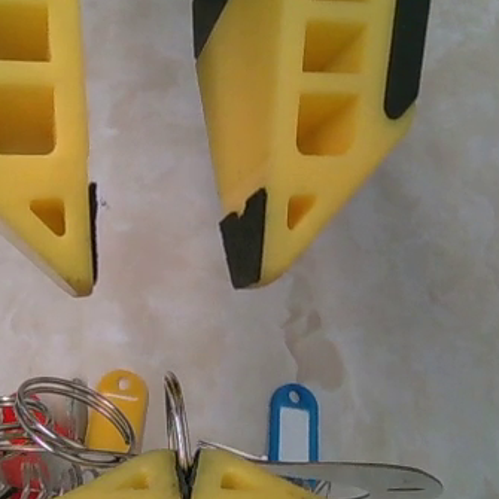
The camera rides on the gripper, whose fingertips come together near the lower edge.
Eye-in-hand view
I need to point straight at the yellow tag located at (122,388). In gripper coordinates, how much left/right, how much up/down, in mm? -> left: 27 millimetres / down: 86 millimetres
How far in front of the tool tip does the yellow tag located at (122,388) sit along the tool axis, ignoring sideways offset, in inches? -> about 5.4 inches
